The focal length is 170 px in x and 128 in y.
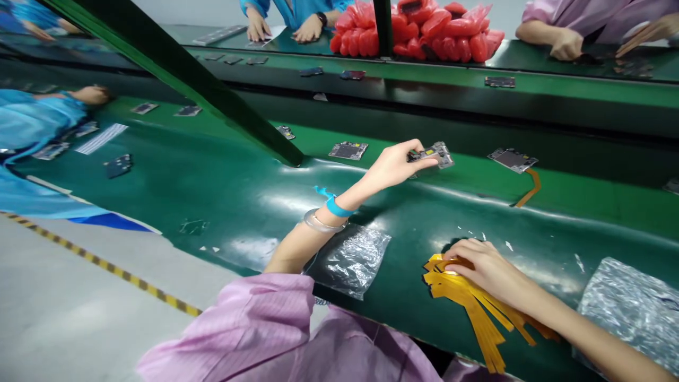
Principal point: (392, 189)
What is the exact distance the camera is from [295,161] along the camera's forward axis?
0.405 metres

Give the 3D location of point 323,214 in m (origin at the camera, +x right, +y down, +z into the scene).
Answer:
(-0.110, 0.053, 0.266)

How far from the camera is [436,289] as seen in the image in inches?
11.08

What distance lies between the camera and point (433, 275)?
0.960ft

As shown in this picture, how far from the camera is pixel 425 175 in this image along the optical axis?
1.337 ft

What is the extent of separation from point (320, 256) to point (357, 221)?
113 millimetres

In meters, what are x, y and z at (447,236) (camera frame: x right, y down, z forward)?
(0.109, 0.122, 0.323)

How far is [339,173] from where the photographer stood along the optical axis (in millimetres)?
412

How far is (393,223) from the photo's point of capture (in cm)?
34.5

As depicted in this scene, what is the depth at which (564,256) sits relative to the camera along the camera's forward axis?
0.293m

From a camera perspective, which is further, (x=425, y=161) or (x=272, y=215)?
(x=272, y=215)

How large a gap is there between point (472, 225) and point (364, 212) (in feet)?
0.736

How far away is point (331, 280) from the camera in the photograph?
30.4 cm

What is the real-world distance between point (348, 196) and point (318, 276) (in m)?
0.226

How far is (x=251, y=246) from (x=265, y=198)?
14.0 cm

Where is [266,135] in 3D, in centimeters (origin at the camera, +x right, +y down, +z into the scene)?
(-24.2, -13.8, 31.7)

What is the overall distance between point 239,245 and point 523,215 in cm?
59.2

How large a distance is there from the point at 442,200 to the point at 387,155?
182mm

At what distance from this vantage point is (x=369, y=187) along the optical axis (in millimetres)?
250
